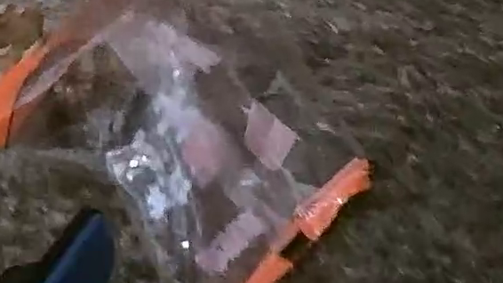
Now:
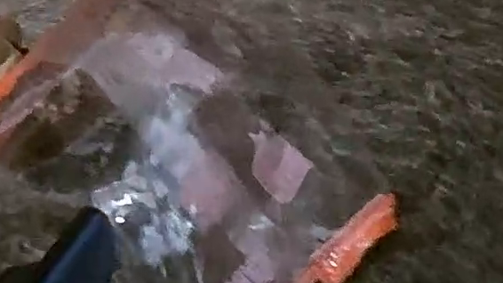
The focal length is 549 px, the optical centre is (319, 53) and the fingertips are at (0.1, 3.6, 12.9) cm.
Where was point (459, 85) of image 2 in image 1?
[430, 70]
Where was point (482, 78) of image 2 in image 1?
[451, 64]
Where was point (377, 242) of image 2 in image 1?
[351, 199]
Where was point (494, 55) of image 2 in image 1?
[463, 44]
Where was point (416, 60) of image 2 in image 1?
[392, 48]
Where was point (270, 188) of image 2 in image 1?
[260, 155]
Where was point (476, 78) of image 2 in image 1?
[446, 64]
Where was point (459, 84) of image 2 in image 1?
[429, 68]
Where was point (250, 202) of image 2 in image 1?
[242, 163]
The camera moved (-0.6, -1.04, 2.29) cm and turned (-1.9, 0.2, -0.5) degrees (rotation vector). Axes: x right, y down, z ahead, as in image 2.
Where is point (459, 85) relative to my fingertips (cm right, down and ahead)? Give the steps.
In image 1: (430, 70)
Lens distortion: small
With the camera's turn undone = (430, 70) rotated by (1.9, -0.2, 0.5) degrees = (428, 53)
Parallax in y = 53 - 85 = -32 px
Pixels from centre = 53 - 53 = 0 px
Depth = (focal length · move down - pixels from centre · move ahead) / parallax = (549 · (-1.04) - 0 · 2.29) / (-32) = (-570.96 - 0) / (-32) = -570.96 / (-32) = 17.8 cm
Right of the camera ≈ 4.7 cm
Down from the camera ≈ 1.1 cm
Offset = (right, down, depth) - fingertips = (4.7, 1.1, 17.8) - (0.1, 3.6, 12.9) = (4.6, -2.5, 4.9) cm
Would closing now pinch that exact spot? no
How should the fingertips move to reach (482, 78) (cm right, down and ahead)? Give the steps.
In image 1: (451, 64)
Lens distortion: too large to triangulate
Estimated depth ≈ 17.6 cm
Right of the camera ≈ 5.4 cm
Down from the camera ≈ 0.8 cm
Offset = (right, down, depth) - fingertips = (5.4, 0.8, 17.6) - (0.1, 3.6, 12.9) = (5.3, -2.8, 4.7) cm
Would closing now pinch that exact spot? no
